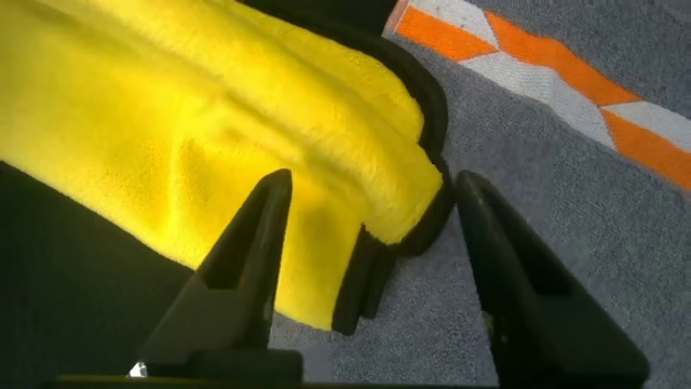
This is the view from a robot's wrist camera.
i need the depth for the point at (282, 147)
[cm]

approx. 15.4cm

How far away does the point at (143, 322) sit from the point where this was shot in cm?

approx. 17.8cm

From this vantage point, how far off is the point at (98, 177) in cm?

approx. 16.3cm

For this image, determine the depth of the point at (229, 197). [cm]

approx. 16.0cm

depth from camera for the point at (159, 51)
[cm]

approx. 15.1cm

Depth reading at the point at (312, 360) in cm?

approx. 17.6cm

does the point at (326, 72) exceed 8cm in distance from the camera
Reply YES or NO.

YES

